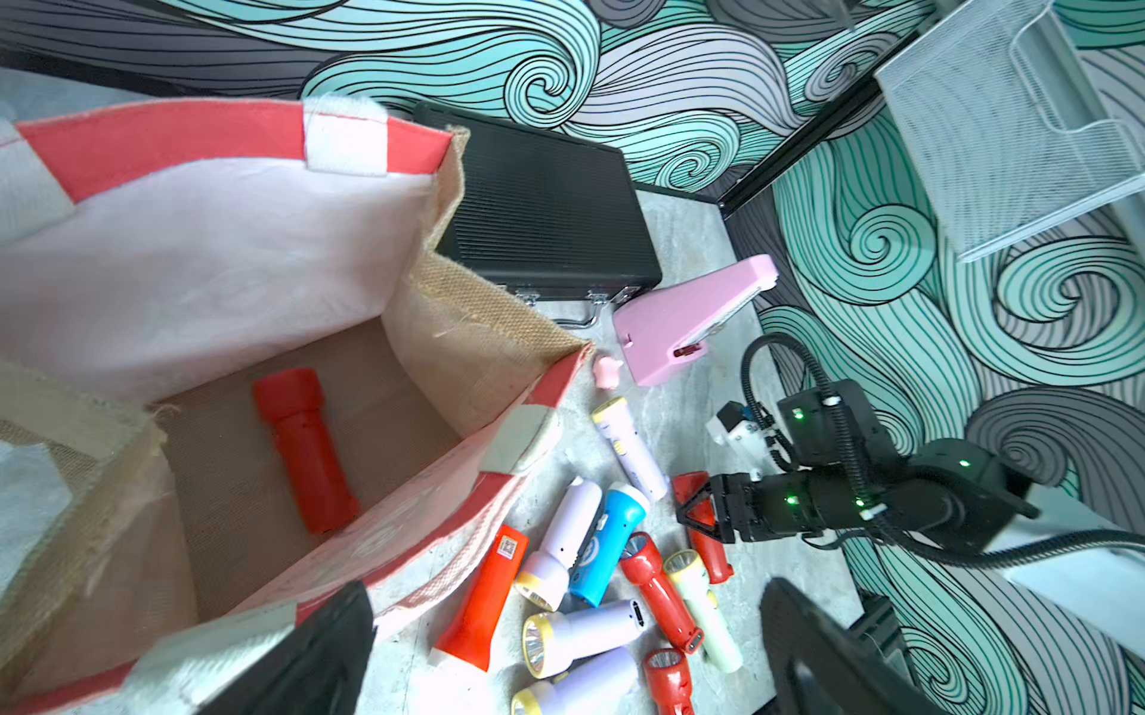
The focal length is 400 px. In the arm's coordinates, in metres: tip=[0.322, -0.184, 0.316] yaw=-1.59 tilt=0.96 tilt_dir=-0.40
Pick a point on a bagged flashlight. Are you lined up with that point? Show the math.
Bagged flashlight: at (303, 445)
Where the gripper would land if lowered vertically: (461, 571)
Error right in the image ≈ -0.086 m
Error up in the image ≈ 0.077 m
Image right, in the arm's axes = (cos(yaw), sin(yaw)) = (cos(-1.59), sin(-1.59)) = (-0.019, -1.000)
Image up, in the arm's axes = (-sin(yaw), cos(yaw)) = (1.000, -0.019)
Move = error right · image right + error up · image up = -0.086 · (-0.019, -1.000) + 0.077 · (1.000, -0.019) = (0.079, 0.085) m
Target = tip + move = (0.322, -0.184) + (0.079, 0.085) = (0.401, -0.099) m
Distance to move = √(0.079² + 0.085²) = 0.116 m
Lined up (within 0.02 m)? 0.116 ≥ 0.02, so no
